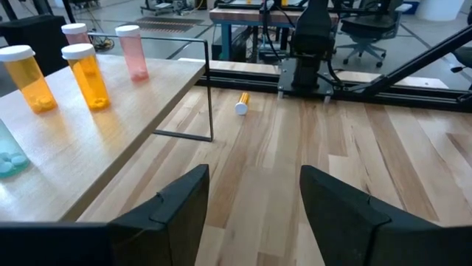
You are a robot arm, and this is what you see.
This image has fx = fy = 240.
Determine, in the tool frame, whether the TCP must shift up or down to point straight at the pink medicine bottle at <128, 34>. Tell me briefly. You'd move up.
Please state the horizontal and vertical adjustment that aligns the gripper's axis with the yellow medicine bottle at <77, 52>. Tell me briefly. Move 155 millimetres left and 52 millimetres up.
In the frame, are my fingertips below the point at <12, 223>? No.
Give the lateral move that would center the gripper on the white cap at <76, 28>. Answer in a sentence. The horizontal offset in the image from the tool tip to the white cap at <76, 28> is 207 millimetres left.
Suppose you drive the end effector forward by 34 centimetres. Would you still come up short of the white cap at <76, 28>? No
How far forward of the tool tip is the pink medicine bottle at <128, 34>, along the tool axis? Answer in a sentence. Counting only the direction the gripper points, the pink medicine bottle at <128, 34> is ahead of the jaw tips by 204 millimetres.
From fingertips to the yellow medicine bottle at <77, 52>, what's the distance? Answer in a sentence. From the fingertips, the distance to the yellow medicine bottle at <77, 52> comes to 209 millimetres.
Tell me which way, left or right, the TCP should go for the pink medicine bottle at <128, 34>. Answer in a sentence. With respect to the fingers, the pink medicine bottle at <128, 34> is located on the left.
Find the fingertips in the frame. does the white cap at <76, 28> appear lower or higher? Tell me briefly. In the frame, the white cap at <76, 28> appears higher than the fingertips.
